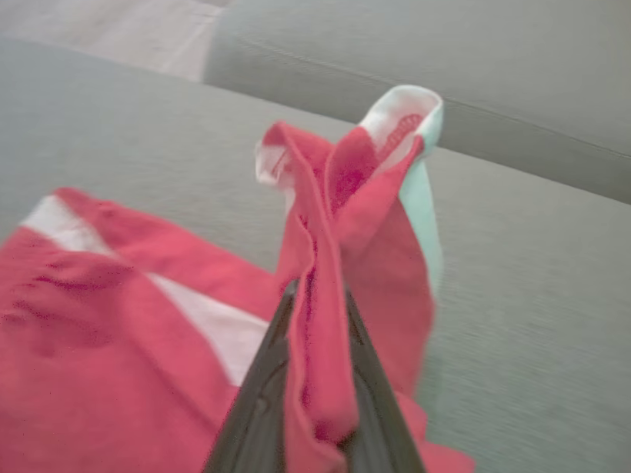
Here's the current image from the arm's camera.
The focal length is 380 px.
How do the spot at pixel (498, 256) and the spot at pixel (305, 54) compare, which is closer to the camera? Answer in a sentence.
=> The spot at pixel (498, 256) is the nearer one.
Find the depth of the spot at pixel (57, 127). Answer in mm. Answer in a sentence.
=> Its depth is about 274 millimeters.
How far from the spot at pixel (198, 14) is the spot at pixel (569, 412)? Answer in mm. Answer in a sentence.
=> That's roughly 1178 millimeters.
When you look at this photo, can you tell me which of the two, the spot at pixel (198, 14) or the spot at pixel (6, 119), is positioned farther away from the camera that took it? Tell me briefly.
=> The spot at pixel (198, 14).
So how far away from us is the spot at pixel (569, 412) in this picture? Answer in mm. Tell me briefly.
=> 188 millimeters or so.
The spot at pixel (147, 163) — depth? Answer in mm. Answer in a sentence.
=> It's about 258 millimeters away.
